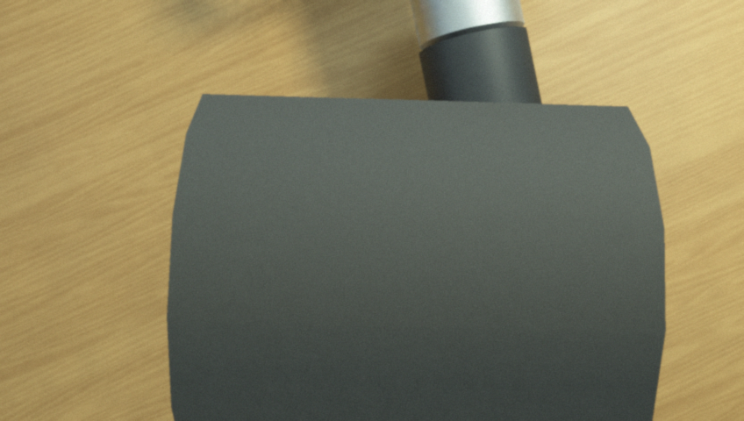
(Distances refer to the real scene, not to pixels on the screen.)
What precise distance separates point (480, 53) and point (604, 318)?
308 mm

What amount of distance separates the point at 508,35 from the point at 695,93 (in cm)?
15.9

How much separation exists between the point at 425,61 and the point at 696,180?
0.617 ft

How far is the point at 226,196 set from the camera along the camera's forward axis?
14.9cm

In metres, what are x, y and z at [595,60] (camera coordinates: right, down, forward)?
(0.133, -0.090, 0.540)

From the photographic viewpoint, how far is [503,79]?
43.8cm

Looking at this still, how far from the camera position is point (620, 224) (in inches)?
5.80

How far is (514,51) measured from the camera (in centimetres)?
44.2

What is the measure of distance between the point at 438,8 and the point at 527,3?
121 mm

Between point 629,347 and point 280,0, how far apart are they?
435mm

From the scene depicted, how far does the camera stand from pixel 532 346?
0.15 m

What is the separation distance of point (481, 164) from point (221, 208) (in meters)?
0.04

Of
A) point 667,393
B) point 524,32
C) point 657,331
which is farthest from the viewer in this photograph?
point 667,393

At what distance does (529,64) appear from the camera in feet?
1.48

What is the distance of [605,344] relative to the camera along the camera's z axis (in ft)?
0.48

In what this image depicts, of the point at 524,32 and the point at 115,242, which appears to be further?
the point at 115,242

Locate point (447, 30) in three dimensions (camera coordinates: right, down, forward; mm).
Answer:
(37, -88, 442)

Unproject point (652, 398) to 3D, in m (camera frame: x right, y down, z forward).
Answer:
(0.046, 0.031, 0.149)

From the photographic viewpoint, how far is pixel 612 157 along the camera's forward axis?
0.507 feet

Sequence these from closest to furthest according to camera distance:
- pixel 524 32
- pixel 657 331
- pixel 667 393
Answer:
pixel 657 331 → pixel 524 32 → pixel 667 393

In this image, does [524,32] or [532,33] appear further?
[532,33]

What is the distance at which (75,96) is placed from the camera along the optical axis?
0.54 m
